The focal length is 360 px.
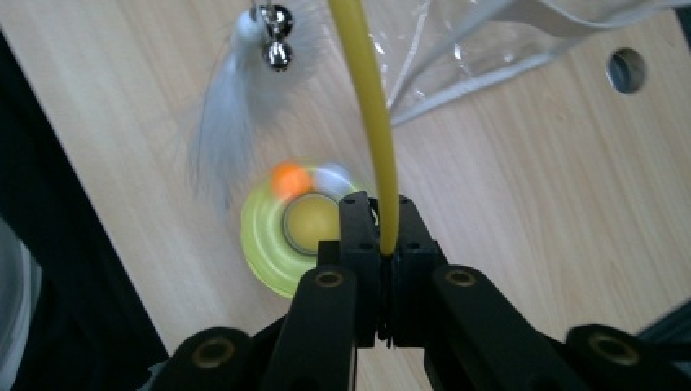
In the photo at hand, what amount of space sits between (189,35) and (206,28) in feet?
0.047

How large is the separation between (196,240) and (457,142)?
0.246m

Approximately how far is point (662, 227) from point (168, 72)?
1.667 ft

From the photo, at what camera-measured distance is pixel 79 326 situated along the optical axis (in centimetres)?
32.6

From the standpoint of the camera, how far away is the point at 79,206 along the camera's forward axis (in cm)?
30.8

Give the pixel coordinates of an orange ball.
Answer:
(287,178)

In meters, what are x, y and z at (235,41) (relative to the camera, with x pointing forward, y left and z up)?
(0.296, 0.092, 0.129)

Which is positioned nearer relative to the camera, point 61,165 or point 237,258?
point 237,258

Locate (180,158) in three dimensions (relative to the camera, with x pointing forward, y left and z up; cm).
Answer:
(28.7, 13.4, 3.0)

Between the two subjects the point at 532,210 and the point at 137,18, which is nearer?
the point at 137,18

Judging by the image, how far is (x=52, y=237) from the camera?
1.027ft

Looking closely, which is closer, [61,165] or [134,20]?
[134,20]

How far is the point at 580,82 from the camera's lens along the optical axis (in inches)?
14.16

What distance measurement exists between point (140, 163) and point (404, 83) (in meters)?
0.234

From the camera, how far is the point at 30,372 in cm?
32.6

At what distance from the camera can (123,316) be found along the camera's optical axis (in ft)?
1.035

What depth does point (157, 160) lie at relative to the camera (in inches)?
11.19

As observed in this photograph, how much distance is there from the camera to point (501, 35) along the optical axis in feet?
1.119
